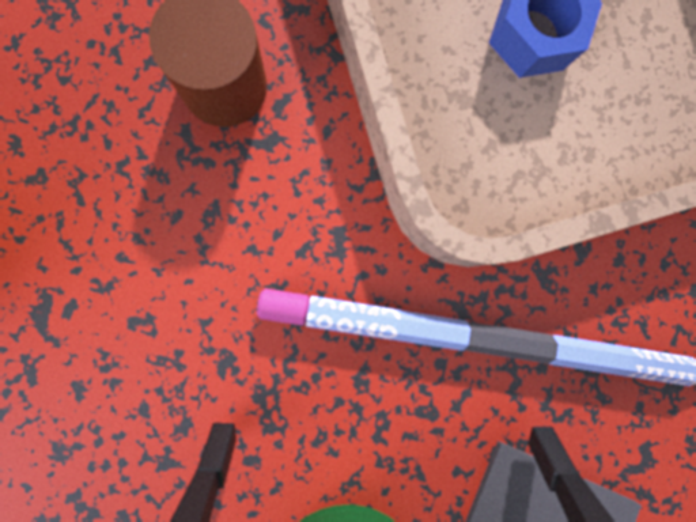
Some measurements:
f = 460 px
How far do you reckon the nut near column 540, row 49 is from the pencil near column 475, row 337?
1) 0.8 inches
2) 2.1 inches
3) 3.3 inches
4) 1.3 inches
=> 3)
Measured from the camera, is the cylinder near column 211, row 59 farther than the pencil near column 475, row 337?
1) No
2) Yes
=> 1)
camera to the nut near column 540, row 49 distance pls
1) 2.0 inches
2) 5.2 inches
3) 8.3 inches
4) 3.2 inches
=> 2)
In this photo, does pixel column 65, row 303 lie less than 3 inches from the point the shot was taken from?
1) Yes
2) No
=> 2)
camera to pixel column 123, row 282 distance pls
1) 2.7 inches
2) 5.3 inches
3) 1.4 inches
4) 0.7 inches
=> 2)
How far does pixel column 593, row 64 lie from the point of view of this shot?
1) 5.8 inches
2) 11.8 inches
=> 1)
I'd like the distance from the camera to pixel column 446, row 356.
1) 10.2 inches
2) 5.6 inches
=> 2)
